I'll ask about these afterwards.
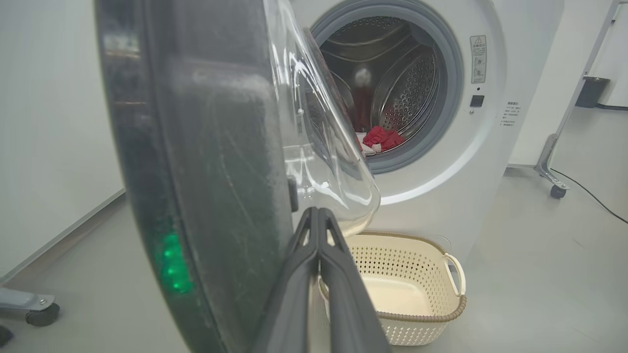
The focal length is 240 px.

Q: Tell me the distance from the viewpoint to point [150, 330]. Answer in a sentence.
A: Seen from the camera, point [150, 330] lies at a depth of 44.2 cm.
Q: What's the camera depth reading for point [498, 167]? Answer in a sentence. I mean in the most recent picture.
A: Seen from the camera, point [498, 167] lies at a depth of 49.0 cm.
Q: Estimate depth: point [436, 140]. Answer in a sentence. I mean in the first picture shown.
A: Seen from the camera, point [436, 140] lies at a depth of 49.2 cm.
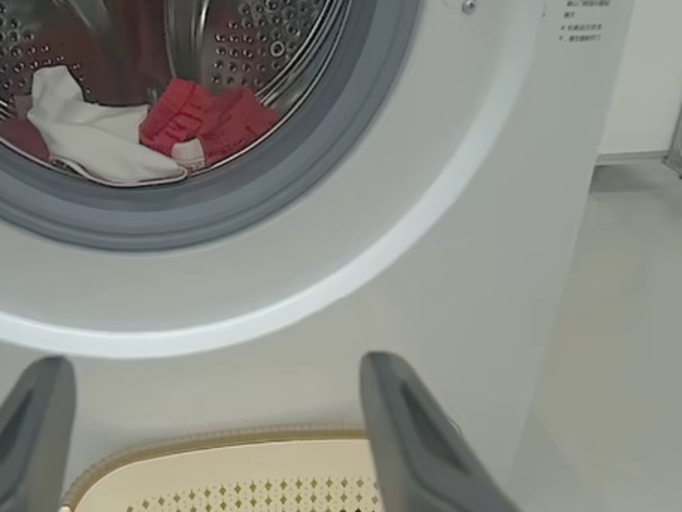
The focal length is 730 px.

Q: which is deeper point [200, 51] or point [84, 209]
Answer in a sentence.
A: Of the pair point [200, 51] and point [84, 209], the one farther out is point [200, 51].
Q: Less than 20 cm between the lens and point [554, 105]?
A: No
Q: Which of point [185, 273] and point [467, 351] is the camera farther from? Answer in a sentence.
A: Seen from the camera, of point [185, 273] and point [467, 351] the further one is point [467, 351].
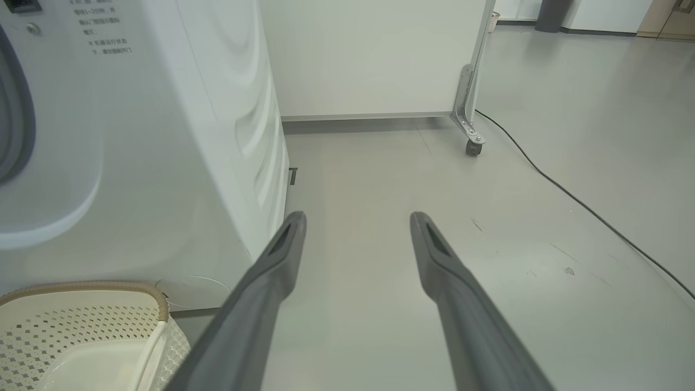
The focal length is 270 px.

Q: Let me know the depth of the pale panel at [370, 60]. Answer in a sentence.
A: Looking through the camera, the pale panel at [370, 60] is about 74.7 cm away.
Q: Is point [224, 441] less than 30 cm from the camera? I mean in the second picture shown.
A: No
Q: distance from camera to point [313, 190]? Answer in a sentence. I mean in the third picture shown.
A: The depth of point [313, 190] is 73.0 cm.
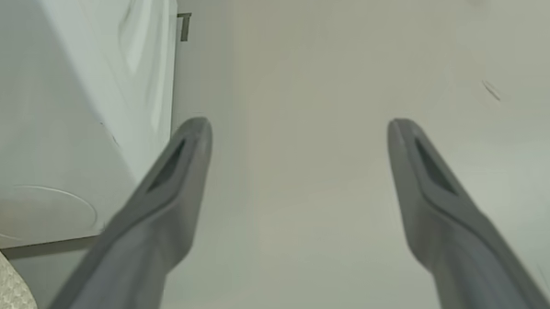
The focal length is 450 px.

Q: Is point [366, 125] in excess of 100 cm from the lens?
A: No
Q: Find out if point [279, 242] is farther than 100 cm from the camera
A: No
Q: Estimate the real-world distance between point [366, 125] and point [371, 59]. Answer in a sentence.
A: From point [366, 125] to point [371, 59] it is 14.1 cm.
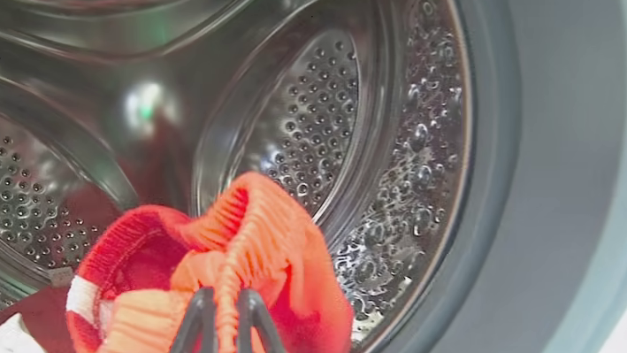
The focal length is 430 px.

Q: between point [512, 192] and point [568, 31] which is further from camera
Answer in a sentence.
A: Depth comparison of point [512, 192] and point [568, 31]: the farther is point [512, 192].
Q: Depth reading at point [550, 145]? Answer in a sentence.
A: From where the picture was taken, point [550, 145] is about 14.8 cm away.
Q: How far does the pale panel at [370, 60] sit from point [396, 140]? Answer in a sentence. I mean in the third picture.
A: Point [396, 140] and the pale panel at [370, 60] are 26.9 cm apart.
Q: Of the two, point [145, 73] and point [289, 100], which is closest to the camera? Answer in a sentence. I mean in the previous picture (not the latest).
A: Comparing point [145, 73] with point [289, 100], the nearer to the camera is point [145, 73].
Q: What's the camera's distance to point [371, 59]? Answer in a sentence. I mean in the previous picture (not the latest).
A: Point [371, 59] has a depth from the camera of 68.9 cm.
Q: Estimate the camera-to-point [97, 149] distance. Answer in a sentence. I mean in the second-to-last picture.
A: Point [97, 149] has a depth from the camera of 38.7 cm.
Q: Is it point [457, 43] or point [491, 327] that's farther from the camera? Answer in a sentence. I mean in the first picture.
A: Comparing how far point [457, 43] and point [491, 327] are from the camera, the farther is point [491, 327].
